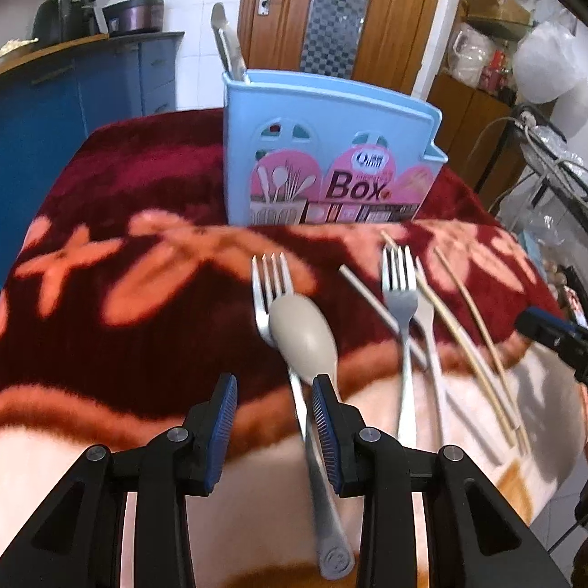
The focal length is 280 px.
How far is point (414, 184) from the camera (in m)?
0.204
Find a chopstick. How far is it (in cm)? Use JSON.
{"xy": [445, 262], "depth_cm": 20.9}
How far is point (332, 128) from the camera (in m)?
0.148
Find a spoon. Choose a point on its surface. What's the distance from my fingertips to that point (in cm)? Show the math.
Where the fingertips would meet: at (276, 382), depth ≈ 13.1 cm
Spoon: at (301, 334), depth ≈ 13.9 cm
Ahead = object depth - fingertip depth = 13.9 - 13.1 = 0.8 cm
Right of the fingertips ≈ 1.3 cm
Down from the fingertips ≈ -2.3 cm
Total distance = sqrt(ahead^2 + right^2 + down^2) = sqrt(0.8^2 + 1.3^2 + (-2.3)^2) = 2.8 cm
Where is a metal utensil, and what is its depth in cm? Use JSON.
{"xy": [324, 525], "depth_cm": 10.1}
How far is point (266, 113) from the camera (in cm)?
13.6
